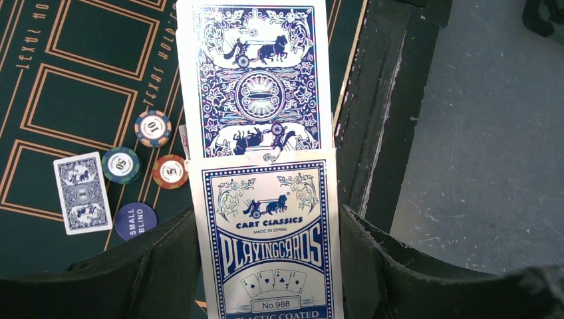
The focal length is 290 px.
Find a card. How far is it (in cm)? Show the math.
Position in the image: (83, 197)
Opposite edges: (75, 156), (89, 232)
Size in pixels = √((89 − 75)² + (232 − 156)²) = 77 px
Real size ≈ 8.7 cm
Distance = focal length × real size ÷ size in pixels = 290 × 8.7 ÷ 77 = 32.8 cm
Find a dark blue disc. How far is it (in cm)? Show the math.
Position in the image: (136, 217)
Opposite edges: (115, 228), (152, 209)
Size in pixels = √((152 − 115)² + (228 − 209)²) = 42 px
Real size ≈ 4.7 cm
Distance = focal length × real size ÷ size in pixels = 290 × 4.7 ÷ 42 = 32.5 cm
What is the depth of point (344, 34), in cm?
39.3
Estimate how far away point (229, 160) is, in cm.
12.3
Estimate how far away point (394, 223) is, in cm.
39.6
